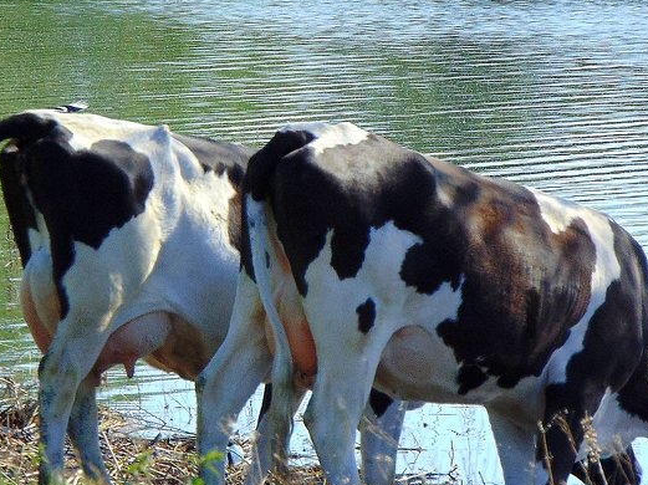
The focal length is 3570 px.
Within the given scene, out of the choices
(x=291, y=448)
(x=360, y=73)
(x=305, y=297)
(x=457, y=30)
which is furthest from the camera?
(x=457, y=30)

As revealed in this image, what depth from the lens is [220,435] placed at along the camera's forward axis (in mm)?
16096

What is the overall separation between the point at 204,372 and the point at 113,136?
1214mm

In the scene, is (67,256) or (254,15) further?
(254,15)

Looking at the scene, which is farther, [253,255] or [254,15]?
[254,15]

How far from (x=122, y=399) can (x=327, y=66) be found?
28.2 metres

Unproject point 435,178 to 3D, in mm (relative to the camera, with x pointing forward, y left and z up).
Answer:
(15958, -500, 286)

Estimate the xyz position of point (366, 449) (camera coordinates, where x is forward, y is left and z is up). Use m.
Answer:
(16.70, -0.20, -0.97)

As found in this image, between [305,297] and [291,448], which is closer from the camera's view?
[305,297]

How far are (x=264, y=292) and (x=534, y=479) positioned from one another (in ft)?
6.78

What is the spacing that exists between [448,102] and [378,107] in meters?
1.50

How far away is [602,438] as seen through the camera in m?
18.1

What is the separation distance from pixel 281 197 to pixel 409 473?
3.05 metres

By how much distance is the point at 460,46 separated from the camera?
5374 cm

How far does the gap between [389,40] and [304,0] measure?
11.7 metres

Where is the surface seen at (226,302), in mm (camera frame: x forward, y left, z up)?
(17129, 465, -289)

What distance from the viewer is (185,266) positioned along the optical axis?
16834 mm

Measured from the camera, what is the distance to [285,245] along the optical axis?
15729mm

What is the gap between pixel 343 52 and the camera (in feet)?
169

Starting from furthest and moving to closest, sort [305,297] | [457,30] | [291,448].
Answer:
[457,30] → [291,448] → [305,297]

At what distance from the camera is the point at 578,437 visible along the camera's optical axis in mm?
17112

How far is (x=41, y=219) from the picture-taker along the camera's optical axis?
54.5 ft

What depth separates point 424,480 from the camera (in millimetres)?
17727
